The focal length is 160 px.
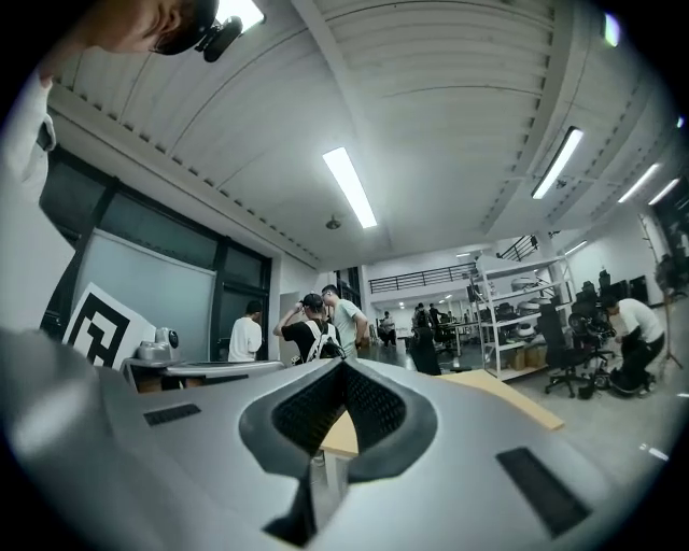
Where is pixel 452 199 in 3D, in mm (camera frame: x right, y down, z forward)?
(1600, -1165, 1976)

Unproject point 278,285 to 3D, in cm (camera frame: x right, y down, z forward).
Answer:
(-108.2, 10.7, 261.7)

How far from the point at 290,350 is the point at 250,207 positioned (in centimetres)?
211.8

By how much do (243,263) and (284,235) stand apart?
0.841m

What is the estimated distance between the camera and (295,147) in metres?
1.270

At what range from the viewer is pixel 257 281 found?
2.657m

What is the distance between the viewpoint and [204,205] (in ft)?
4.841

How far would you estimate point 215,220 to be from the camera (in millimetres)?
1689

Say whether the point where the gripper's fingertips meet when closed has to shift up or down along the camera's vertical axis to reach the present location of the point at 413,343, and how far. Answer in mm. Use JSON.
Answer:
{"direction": "down", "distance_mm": 593}

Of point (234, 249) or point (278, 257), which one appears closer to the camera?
point (234, 249)

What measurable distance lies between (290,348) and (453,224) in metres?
3.467

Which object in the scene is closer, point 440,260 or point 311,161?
point 311,161

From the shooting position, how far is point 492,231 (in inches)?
97.67

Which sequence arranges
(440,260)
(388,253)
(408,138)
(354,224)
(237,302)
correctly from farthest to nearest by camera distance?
1. (440,260)
2. (388,253)
3. (354,224)
4. (237,302)
5. (408,138)

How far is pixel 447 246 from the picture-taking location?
281.4cm

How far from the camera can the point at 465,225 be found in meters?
2.563

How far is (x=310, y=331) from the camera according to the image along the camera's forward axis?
124.4 cm

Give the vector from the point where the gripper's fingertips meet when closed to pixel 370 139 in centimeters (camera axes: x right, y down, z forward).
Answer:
(26.9, -137.0, 113.7)

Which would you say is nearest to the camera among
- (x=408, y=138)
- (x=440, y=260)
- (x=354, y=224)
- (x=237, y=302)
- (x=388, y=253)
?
(x=408, y=138)

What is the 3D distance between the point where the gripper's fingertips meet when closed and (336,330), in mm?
1381

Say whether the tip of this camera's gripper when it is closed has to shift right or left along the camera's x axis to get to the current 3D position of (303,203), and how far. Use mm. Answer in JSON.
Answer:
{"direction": "left", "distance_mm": 531}

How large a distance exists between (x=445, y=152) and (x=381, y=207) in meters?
1.014

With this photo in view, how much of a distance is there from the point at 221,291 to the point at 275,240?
1168mm

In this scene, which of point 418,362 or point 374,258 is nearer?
point 418,362

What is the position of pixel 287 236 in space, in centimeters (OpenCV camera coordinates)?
(-97.8, -76.8, 276.5)

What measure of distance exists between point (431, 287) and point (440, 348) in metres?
2.207

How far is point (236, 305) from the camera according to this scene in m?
2.128
